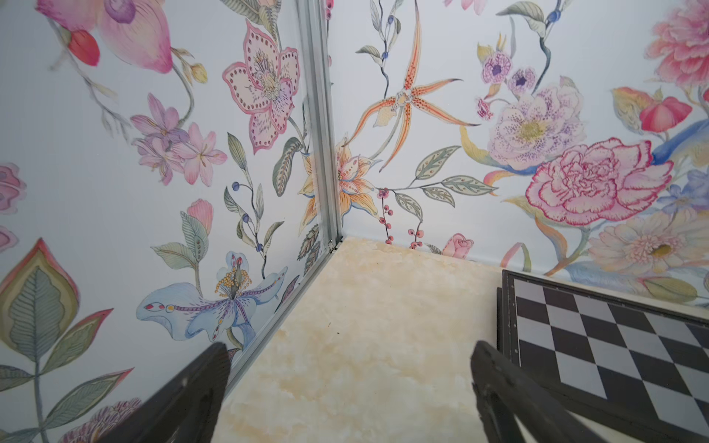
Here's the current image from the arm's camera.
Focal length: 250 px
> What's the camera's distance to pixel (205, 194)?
11.8 inches.
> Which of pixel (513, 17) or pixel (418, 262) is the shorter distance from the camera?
Pixel (513, 17).
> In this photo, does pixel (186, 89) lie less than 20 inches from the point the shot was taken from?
Yep.
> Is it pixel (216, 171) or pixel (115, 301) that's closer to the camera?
Pixel (115, 301).
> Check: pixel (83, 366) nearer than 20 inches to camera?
Yep.
